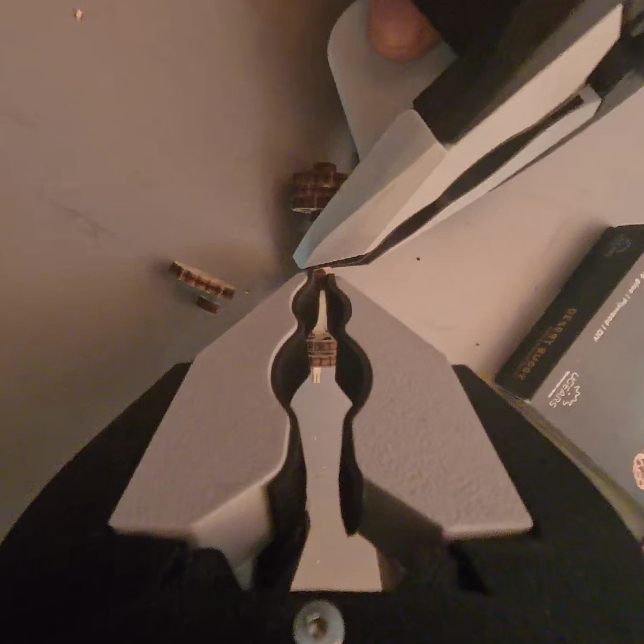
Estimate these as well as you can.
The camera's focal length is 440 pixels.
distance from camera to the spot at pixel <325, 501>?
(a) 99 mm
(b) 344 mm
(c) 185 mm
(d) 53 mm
(c) 185 mm

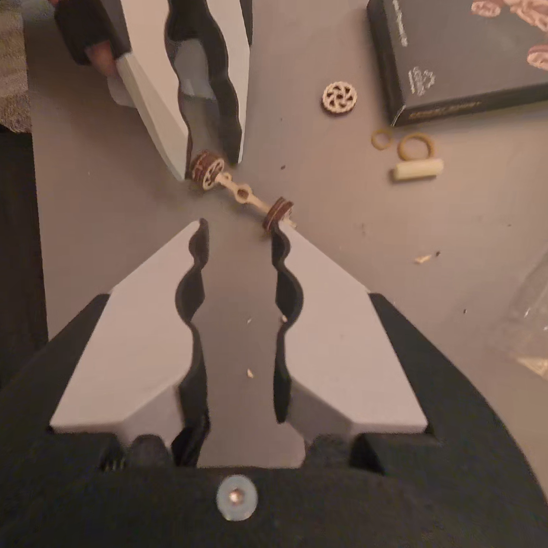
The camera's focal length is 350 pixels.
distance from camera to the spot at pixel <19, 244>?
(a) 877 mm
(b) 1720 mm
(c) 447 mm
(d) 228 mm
(d) 228 mm

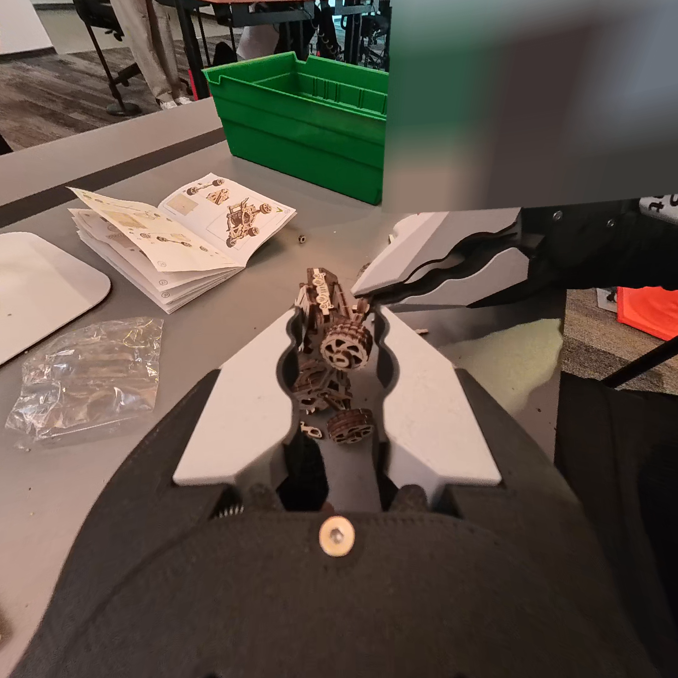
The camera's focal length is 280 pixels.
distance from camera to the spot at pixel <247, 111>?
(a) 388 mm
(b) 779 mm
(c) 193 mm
(a) 388 mm

